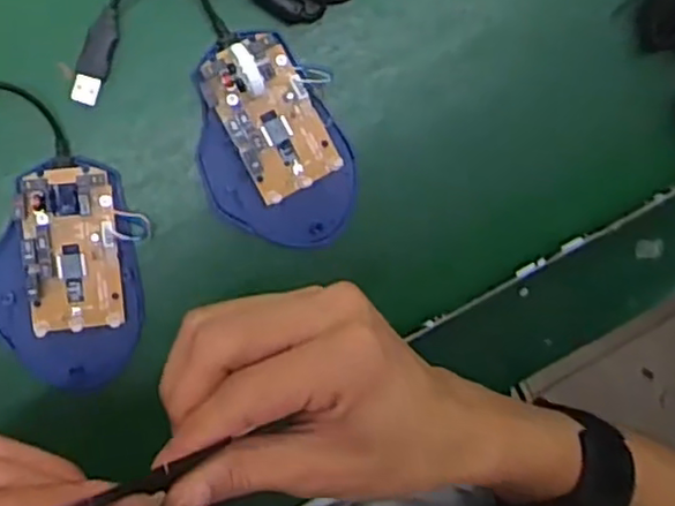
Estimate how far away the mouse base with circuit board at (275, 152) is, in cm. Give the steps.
Edge pixels: (236, 32), (312, 247)
Actual size ≈ 11.2 cm
Size in the image = √((312 − 236)² + (247 − 32)²) = 228 px
Focal length ≈ 770 px
Distance = focal length × actual size / size in the image = 770 × 11.2 / 228 = 37.8 cm
